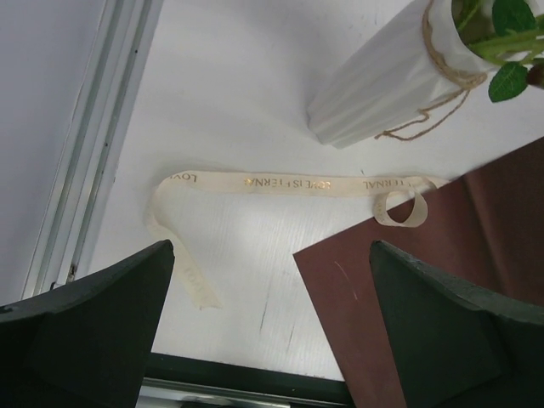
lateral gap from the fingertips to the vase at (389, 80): right 9.0 cm
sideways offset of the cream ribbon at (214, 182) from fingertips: left 6.9 cm
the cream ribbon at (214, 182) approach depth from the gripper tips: 19.4 cm
